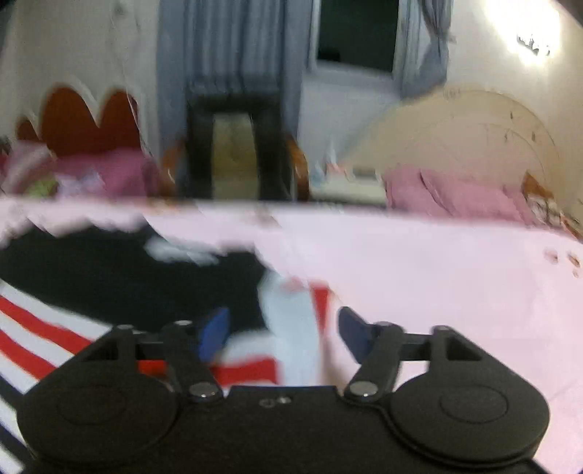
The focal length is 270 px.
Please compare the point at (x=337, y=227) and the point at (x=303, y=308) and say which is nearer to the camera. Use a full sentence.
Between the point at (x=337, y=227) and the point at (x=303, y=308), the one that comes first in depth is the point at (x=303, y=308).
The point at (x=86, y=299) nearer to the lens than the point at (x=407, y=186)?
yes
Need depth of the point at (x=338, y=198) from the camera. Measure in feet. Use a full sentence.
The camera depth at the point at (x=338, y=198) is 4.1 feet.
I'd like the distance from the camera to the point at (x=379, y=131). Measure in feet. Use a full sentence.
Looking through the camera, the point at (x=379, y=131) is about 4.3 feet away.
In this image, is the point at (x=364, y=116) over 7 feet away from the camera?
no
